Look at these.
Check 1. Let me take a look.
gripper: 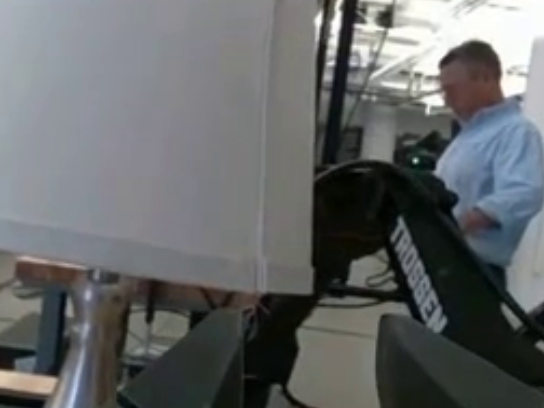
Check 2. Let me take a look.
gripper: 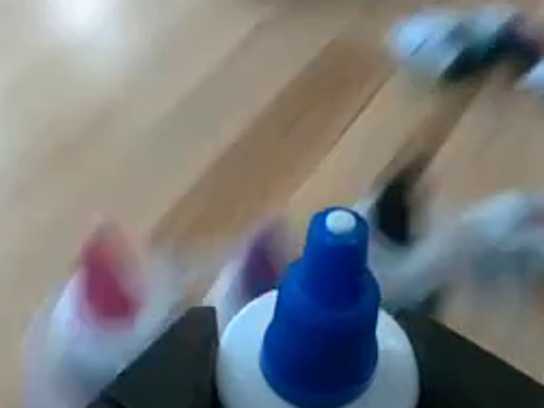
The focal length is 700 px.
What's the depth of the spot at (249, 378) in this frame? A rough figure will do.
~85 mm

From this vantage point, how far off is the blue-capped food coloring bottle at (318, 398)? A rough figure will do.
~81 mm

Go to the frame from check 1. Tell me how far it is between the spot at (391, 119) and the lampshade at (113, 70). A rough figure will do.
~4711 mm

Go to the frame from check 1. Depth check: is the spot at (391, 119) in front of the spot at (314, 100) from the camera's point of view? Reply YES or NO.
NO

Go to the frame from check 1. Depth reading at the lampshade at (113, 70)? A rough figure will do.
~333 mm

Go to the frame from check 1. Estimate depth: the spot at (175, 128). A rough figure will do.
~337 mm

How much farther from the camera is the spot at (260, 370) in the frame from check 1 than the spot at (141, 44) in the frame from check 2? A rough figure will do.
391 mm

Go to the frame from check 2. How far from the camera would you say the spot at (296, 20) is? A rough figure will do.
~413 mm

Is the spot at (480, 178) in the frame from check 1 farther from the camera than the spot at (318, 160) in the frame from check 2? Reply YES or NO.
YES

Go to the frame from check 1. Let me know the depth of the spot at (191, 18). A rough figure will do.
~346 mm

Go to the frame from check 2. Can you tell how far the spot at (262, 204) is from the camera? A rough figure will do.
~315 mm

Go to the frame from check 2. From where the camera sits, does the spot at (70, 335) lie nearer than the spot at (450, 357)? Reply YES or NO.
NO

